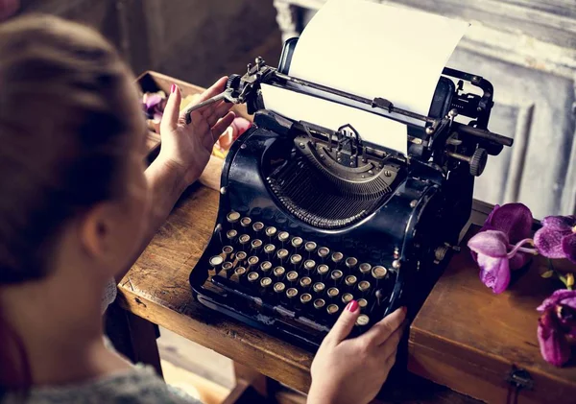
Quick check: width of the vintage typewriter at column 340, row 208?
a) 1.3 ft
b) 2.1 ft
a
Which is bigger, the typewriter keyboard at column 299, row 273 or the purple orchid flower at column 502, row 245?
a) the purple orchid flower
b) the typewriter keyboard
b
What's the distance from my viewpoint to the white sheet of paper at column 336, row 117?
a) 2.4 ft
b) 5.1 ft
b
